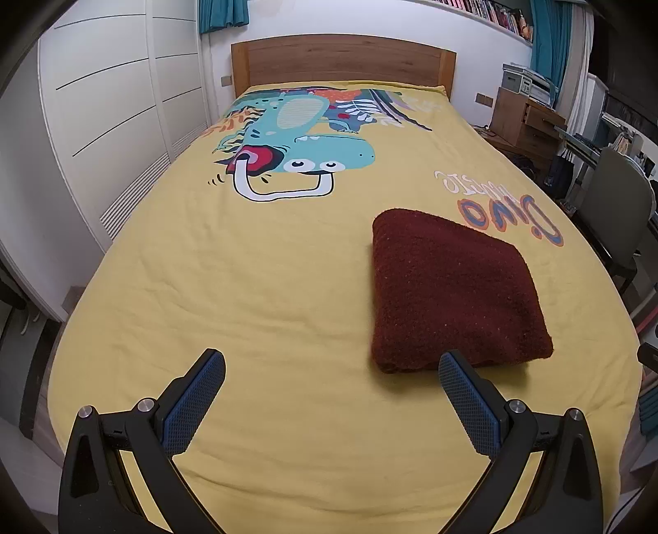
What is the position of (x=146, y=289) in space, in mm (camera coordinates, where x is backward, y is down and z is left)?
(-357, 22, 330)

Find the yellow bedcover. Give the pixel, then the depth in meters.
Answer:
(255,296), 0.352 meters

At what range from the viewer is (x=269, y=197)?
51.0cm

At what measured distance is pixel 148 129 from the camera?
85.7 cm

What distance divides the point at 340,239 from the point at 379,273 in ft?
0.429

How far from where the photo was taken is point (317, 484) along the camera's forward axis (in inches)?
7.80

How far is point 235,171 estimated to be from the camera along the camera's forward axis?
591mm

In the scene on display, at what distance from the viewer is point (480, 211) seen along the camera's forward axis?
1.636 ft

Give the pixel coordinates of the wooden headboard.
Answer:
(343, 59)

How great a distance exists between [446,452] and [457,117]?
1.577 metres

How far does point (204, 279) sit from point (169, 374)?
0.535 feet

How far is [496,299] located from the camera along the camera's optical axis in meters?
0.274

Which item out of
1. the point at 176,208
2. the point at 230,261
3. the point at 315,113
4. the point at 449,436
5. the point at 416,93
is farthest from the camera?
the point at 416,93

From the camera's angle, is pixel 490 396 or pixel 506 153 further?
pixel 506 153

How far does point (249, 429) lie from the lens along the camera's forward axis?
237 mm

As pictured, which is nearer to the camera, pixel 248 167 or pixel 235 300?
pixel 235 300

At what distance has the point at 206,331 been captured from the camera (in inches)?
12.38

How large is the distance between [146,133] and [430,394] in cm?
148.7

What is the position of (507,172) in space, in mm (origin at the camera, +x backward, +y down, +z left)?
(-705, -386, -640)
